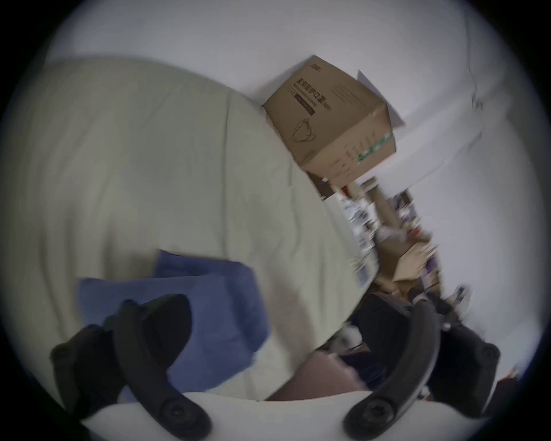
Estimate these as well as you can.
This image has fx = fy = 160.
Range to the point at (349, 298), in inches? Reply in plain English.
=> That's 18.1 in.
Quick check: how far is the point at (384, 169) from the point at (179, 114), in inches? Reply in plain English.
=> Around 113.6 in, point to point.
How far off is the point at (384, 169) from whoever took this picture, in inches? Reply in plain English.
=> 88.5 in, roughly.
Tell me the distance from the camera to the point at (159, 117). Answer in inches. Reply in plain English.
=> 11.1 in.
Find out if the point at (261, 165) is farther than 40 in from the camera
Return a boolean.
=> false
